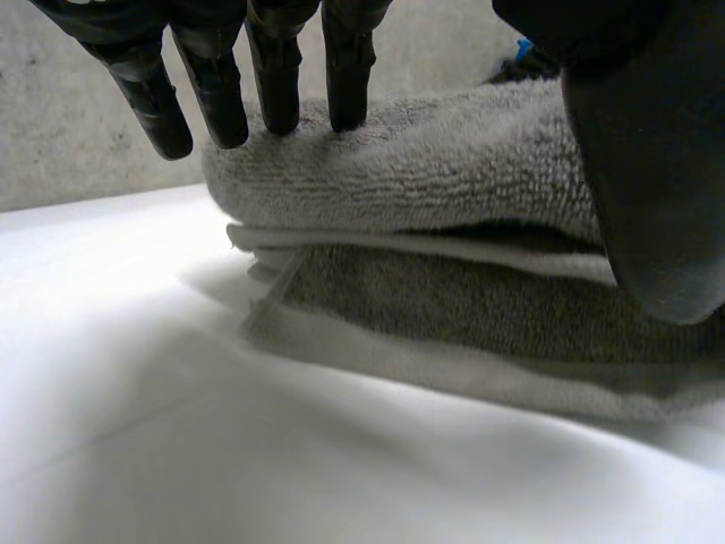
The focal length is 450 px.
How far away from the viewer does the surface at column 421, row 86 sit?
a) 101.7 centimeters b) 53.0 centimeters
a
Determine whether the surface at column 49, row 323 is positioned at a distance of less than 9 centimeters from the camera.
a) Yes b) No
b
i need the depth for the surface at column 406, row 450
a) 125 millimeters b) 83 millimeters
a
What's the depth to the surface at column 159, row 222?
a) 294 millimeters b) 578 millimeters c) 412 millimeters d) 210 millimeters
c
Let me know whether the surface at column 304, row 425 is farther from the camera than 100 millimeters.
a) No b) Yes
b
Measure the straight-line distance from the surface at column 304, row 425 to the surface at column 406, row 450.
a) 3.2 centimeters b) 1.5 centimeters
a
